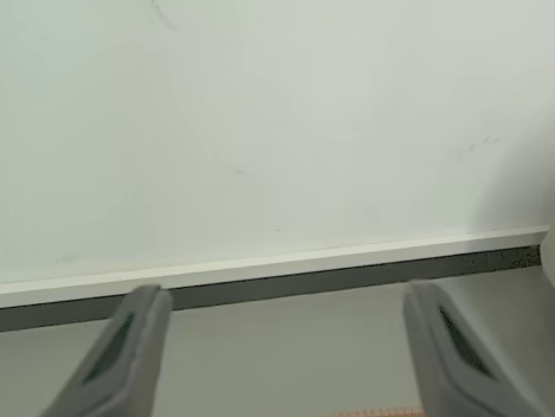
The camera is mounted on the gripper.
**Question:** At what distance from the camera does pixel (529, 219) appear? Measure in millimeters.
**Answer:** 807 millimeters

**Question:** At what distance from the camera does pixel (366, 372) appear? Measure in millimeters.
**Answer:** 677 millimeters

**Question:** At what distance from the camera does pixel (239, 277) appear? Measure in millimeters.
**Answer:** 729 millimeters

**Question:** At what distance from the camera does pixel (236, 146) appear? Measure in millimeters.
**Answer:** 640 millimeters

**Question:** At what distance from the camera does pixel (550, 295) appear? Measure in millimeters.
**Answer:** 676 millimeters

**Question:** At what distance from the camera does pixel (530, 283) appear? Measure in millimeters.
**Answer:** 819 millimeters

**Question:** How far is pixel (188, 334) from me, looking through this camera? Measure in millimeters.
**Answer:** 712 millimeters

